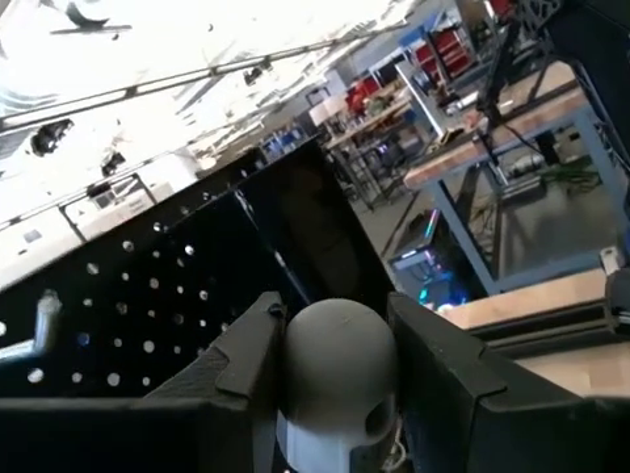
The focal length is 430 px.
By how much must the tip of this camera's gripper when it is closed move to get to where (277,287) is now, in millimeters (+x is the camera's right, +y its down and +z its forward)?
(-29, 9, 134)

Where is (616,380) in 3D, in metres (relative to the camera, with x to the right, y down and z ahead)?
(0.341, 0.163, 0.485)

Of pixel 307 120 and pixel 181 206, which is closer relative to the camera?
pixel 181 206

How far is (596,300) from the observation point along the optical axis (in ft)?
1.91

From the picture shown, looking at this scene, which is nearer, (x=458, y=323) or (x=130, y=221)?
(x=130, y=221)

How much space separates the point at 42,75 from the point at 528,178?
342.8cm

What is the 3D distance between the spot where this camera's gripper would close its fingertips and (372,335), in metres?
0.02

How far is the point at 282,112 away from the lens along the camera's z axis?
517.4 cm

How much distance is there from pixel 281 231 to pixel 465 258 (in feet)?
6.64

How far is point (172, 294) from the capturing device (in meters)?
0.26

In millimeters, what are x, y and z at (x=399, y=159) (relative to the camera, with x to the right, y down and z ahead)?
(946, -864, 4821)

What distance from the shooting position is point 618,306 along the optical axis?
0.681 feet

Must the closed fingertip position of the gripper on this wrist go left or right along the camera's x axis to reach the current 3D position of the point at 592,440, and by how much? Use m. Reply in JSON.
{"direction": "right", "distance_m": 0.021}

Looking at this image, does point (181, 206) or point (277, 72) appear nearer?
point (181, 206)

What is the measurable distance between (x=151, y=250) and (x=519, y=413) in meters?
0.24

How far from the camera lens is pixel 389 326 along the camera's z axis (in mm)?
101

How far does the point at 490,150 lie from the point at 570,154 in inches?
52.75

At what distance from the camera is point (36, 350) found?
19.5 cm

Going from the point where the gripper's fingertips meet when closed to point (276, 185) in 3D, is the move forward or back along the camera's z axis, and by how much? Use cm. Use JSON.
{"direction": "forward", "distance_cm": 13.0}

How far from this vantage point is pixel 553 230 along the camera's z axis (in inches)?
87.22

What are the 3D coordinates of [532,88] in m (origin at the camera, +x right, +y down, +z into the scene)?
(0.885, -0.603, 1.753)

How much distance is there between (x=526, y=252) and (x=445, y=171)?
71.7 cm

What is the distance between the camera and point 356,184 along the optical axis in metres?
5.10

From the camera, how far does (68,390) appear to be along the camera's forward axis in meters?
0.20

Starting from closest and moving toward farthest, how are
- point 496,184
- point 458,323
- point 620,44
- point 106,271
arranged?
point 106,271 → point 620,44 → point 458,323 → point 496,184

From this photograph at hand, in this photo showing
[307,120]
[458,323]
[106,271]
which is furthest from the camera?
[307,120]

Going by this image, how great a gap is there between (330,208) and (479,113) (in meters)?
1.74
